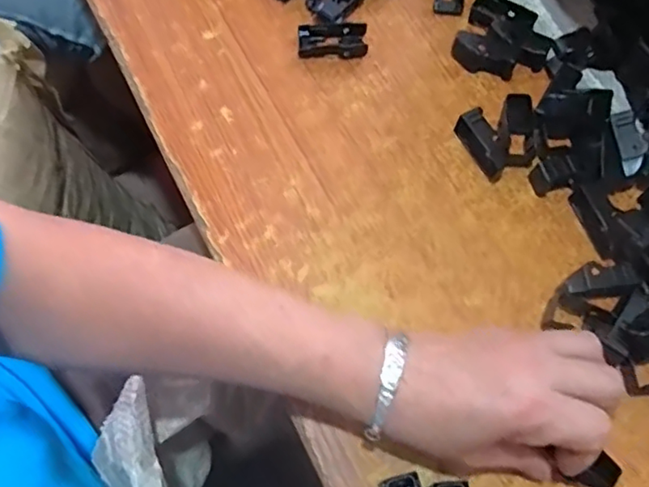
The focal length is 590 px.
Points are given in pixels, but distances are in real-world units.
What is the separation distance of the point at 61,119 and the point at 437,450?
53.6 cm

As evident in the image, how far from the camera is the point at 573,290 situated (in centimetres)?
37.3

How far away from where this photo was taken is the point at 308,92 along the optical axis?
44.6 centimetres

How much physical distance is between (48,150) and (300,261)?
0.304 metres

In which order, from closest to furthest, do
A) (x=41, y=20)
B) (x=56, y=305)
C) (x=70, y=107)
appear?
(x=56, y=305) → (x=41, y=20) → (x=70, y=107)

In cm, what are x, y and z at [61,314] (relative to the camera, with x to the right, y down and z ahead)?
(-12.7, 3.4, 28.2)

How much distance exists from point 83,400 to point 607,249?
386 mm

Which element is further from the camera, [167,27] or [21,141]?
[21,141]

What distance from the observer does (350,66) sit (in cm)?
45.6

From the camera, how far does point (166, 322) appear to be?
0.963 feet

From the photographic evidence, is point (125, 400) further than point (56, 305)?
Yes

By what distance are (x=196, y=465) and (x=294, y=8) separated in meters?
0.385

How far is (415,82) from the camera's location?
456mm

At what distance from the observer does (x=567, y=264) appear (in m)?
0.402

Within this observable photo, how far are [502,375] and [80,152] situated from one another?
0.519m

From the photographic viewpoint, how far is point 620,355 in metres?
0.360

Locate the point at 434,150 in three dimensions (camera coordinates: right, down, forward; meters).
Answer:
(0.081, -0.069, 0.431)

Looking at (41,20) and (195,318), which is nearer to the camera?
(195,318)

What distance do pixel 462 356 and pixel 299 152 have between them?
195mm

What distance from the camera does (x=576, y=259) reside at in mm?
404

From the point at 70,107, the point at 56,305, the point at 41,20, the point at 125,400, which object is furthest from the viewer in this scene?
the point at 70,107

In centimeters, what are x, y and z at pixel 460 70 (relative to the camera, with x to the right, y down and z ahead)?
(10.8, -13.6, 46.2)

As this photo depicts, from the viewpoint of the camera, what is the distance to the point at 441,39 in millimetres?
471
